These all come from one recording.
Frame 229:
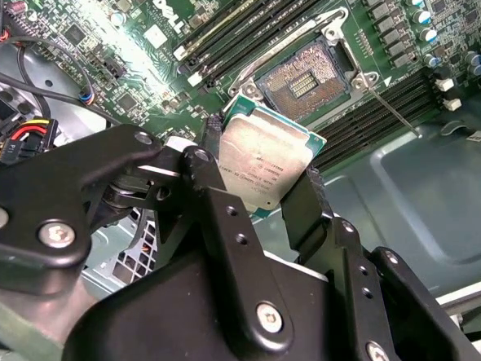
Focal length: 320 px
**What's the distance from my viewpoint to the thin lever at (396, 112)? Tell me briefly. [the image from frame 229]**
About 26.3 centimetres from the camera.

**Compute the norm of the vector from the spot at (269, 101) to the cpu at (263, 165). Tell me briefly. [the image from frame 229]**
That's roughly 12.0 centimetres.

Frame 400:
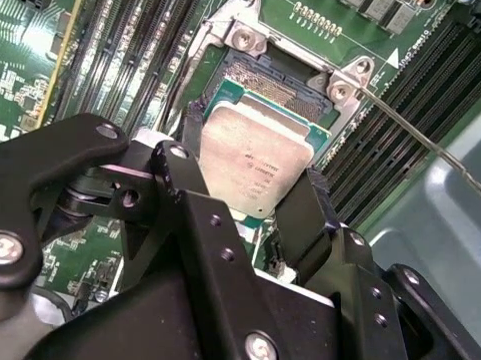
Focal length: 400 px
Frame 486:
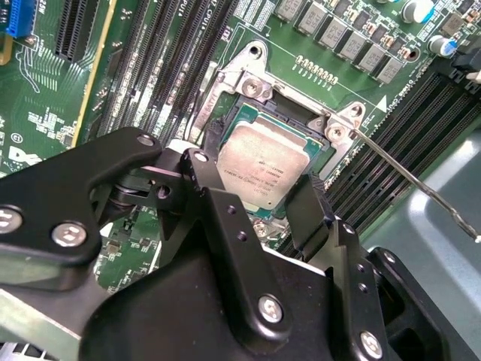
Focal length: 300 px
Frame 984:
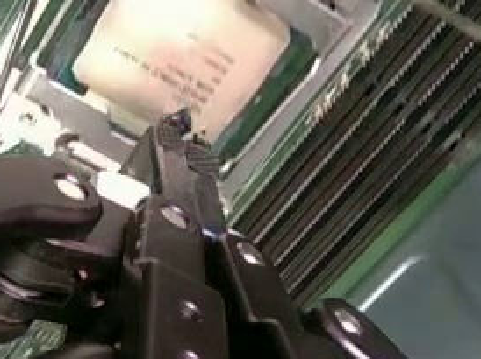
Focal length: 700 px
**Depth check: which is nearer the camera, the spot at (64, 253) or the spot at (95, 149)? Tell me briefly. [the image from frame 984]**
The closer one is the spot at (64, 253).

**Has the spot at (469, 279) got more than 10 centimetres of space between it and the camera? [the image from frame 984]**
yes

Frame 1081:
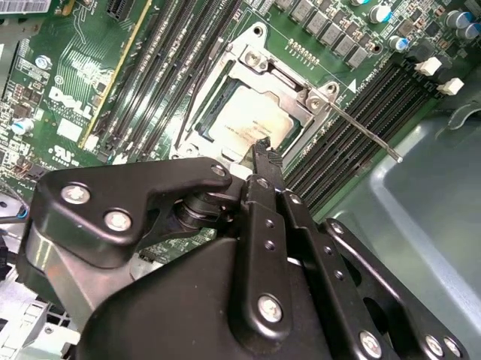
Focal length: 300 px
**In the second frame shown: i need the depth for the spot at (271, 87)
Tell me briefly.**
About 16.5 centimetres from the camera.

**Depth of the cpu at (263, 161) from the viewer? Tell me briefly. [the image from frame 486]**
14.7 centimetres.

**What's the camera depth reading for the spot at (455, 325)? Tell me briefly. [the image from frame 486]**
The camera is 12.8 centimetres from the spot at (455, 325).

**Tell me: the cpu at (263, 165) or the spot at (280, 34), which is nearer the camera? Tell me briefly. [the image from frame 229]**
It looks like the cpu at (263, 165) is nearer.

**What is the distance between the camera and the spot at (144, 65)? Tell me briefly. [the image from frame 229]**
24.2 centimetres.

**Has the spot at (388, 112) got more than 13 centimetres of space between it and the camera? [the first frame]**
yes

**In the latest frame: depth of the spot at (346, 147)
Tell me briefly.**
Looks like 20.0 centimetres.

